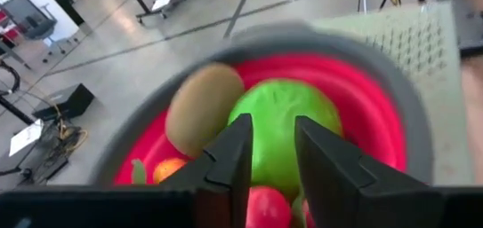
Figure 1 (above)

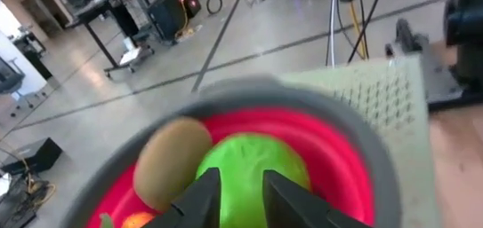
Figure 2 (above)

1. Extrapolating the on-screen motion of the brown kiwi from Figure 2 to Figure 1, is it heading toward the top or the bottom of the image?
the top
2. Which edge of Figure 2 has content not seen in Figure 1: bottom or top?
top
